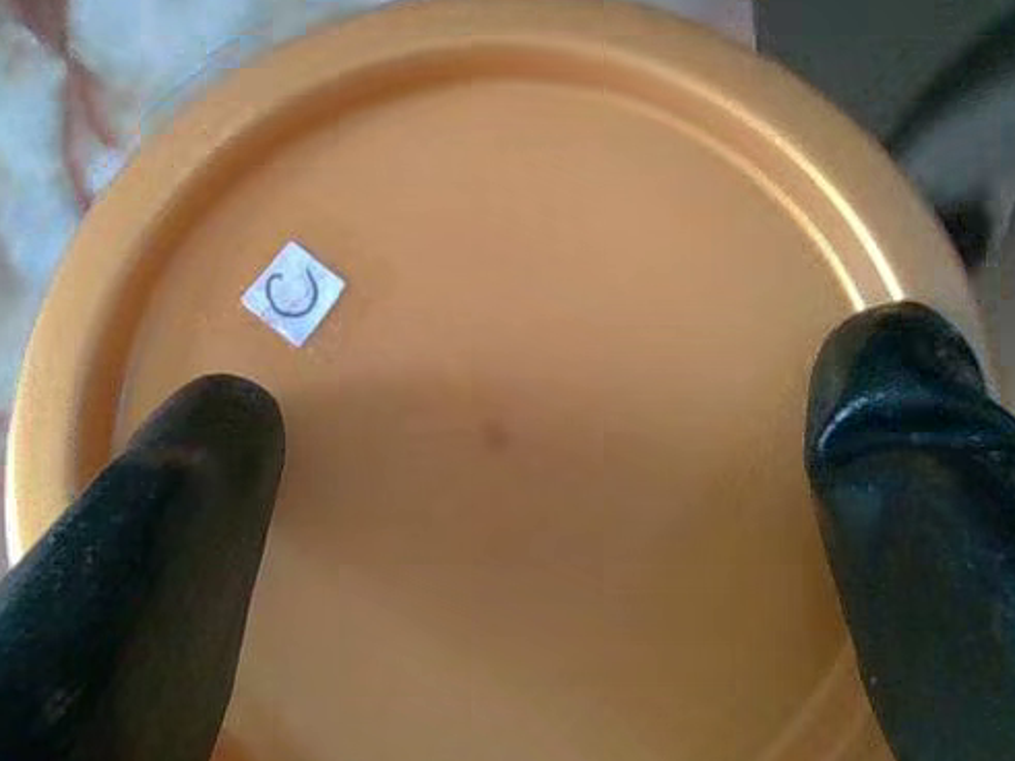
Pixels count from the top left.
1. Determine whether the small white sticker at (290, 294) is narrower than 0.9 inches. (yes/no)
Yes
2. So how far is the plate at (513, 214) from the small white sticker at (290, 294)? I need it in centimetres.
Roughly 3.2 centimetres
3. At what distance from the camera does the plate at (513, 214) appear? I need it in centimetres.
Roughly 11.4 centimetres
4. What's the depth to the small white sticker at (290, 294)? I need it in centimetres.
Roughly 11.2 centimetres
